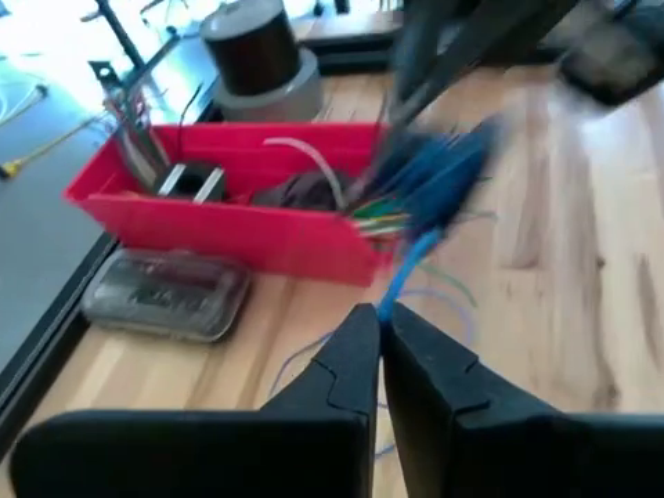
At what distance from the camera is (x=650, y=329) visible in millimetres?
299

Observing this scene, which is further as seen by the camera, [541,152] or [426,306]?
[541,152]

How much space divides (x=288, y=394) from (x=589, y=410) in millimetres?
285

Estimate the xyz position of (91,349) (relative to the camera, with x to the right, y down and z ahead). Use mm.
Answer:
(-217, 91, 399)

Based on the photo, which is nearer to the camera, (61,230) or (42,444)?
(42,444)

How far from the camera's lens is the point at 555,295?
33.1 centimetres

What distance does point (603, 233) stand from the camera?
354 millimetres

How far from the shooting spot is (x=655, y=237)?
0.341m

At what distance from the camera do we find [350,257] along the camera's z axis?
13.30 inches

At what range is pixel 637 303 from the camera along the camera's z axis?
313 millimetres

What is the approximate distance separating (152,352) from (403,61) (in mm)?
312

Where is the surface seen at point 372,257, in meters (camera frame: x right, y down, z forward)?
(0.030, 0.007, 0.331)

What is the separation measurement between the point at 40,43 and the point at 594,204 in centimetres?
408.8

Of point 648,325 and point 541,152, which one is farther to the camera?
point 541,152

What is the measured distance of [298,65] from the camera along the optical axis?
0.526 meters

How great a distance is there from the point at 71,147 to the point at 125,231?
2.263 meters

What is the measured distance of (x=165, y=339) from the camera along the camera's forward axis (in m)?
0.389

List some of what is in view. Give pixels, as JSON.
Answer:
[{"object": "single blue strand", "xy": [394, 282]}, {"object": "coil", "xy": [439, 174]}]
